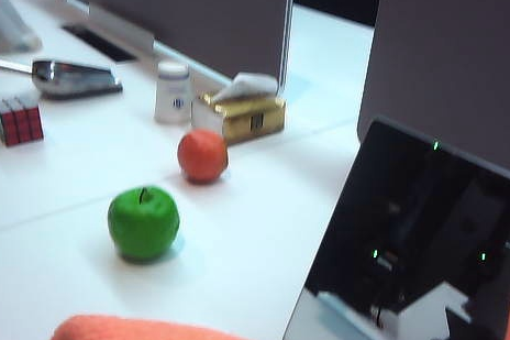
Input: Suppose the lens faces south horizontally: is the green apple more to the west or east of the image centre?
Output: east
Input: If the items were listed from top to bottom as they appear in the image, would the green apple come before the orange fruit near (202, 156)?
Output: no
